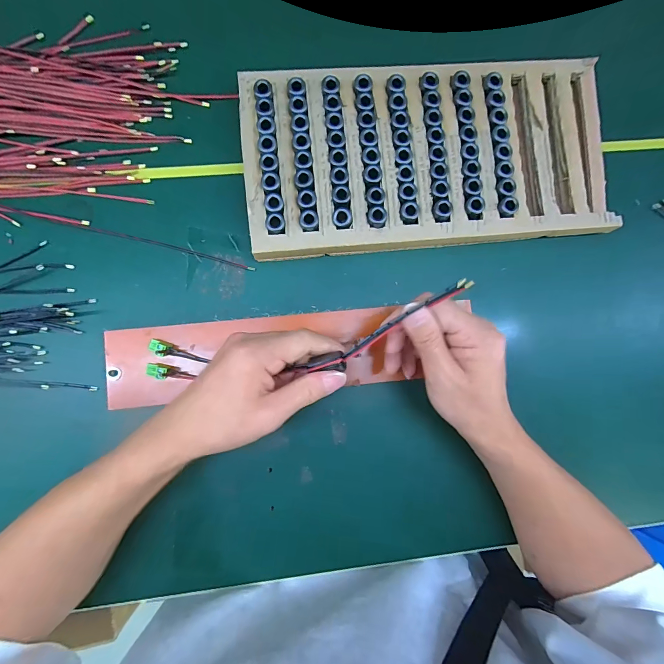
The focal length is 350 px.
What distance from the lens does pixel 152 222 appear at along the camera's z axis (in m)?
0.337

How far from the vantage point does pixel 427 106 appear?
0.328 meters

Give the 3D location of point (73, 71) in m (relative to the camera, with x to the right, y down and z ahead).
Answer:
(-0.247, -0.249, 0.330)

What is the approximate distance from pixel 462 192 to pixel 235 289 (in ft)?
0.768

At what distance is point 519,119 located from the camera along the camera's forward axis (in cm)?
34.6

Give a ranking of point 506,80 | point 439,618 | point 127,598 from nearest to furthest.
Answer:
point 439,618
point 127,598
point 506,80

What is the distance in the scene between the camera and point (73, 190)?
1.074ft

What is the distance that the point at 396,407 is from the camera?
1.059ft

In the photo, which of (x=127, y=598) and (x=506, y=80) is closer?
(x=127, y=598)

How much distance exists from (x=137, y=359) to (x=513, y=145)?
410 millimetres

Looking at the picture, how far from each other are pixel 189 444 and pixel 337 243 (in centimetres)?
20.7

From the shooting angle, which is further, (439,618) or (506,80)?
(506,80)

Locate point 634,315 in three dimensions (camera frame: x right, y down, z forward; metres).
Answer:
(0.333, -0.018, 0.380)

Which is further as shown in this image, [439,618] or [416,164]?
[416,164]

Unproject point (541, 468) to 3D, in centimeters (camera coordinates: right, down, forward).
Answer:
(16.7, 10.9, 27.6)

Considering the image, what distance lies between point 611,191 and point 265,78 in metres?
0.379

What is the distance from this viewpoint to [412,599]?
28.2 centimetres

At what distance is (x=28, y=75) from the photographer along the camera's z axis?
0.321 metres

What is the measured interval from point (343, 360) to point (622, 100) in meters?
0.565

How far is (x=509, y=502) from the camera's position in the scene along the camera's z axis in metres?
0.309

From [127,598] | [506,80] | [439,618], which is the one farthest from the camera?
[506,80]

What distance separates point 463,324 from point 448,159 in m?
0.175

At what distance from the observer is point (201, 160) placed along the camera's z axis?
13.44 inches
